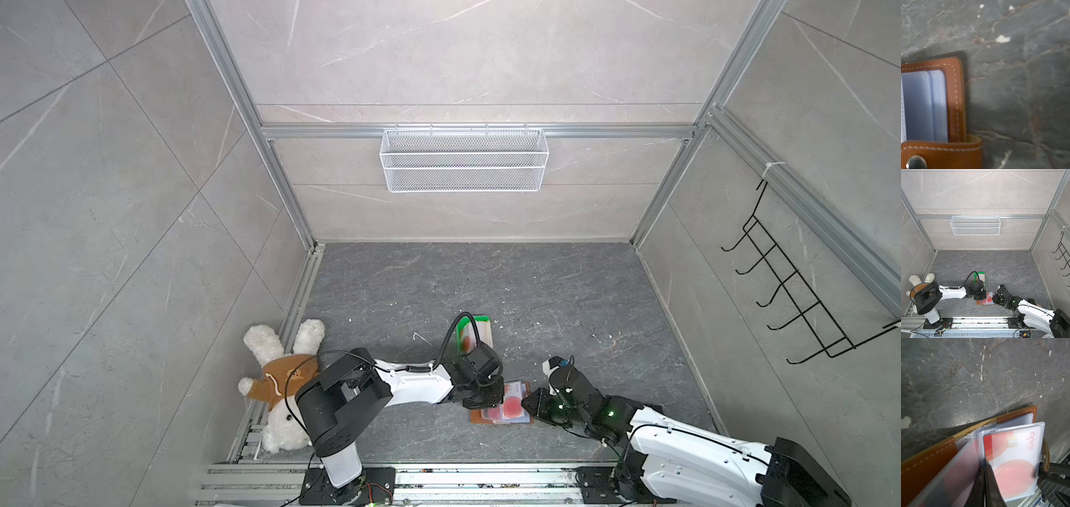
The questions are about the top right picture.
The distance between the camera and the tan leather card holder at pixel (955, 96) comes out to 0.101 metres.
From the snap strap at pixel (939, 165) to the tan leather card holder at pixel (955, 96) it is 0.036 metres.
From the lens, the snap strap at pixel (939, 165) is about 0.081 metres away.
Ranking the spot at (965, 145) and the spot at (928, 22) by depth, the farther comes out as the spot at (928, 22).
